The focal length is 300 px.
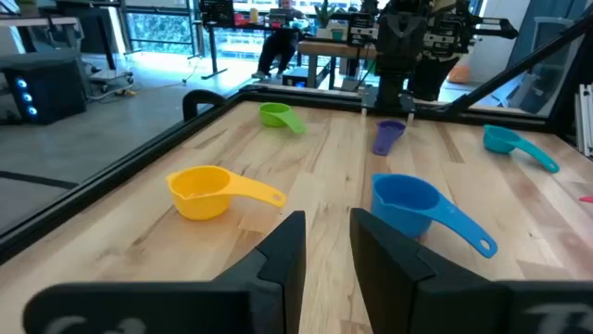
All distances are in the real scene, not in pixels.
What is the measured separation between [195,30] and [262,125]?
4252 mm

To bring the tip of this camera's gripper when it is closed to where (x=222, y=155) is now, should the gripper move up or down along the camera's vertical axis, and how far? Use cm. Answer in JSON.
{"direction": "up", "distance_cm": 4.4}

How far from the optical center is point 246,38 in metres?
4.12

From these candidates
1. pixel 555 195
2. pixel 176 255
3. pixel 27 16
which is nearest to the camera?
pixel 176 255

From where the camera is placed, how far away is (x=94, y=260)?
0.29m

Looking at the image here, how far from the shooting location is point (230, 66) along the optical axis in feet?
13.81

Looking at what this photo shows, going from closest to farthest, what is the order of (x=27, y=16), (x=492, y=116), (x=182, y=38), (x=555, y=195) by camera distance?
(x=555, y=195) → (x=492, y=116) → (x=27, y=16) → (x=182, y=38)

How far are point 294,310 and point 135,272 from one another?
0.27m

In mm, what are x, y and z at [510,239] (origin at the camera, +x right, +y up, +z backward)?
(252, -83, -354)

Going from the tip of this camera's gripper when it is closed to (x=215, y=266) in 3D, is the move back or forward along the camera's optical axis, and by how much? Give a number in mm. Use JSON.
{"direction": "forward", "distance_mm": 186}

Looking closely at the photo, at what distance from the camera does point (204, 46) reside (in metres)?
4.30

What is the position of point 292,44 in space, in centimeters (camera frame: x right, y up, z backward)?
(-8.2, 147.8, -350.6)

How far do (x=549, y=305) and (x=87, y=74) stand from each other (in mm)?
4194

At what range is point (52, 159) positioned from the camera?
205.5cm

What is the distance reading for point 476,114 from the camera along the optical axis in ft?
2.34

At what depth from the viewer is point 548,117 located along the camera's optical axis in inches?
26.37

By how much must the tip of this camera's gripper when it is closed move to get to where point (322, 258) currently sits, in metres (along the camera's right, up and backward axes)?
(0.015, -0.073, -0.204)

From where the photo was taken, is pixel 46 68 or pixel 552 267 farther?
pixel 46 68

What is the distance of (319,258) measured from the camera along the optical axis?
0.31m

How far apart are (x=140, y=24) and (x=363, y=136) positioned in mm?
4765

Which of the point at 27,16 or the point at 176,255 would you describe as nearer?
the point at 176,255

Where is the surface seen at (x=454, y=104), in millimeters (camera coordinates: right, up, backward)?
(371, 158, -714)

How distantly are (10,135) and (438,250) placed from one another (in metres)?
3.18

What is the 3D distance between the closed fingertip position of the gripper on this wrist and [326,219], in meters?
0.27

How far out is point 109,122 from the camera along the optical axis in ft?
8.91

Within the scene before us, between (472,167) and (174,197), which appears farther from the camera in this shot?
(472,167)

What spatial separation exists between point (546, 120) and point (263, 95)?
2.198 feet
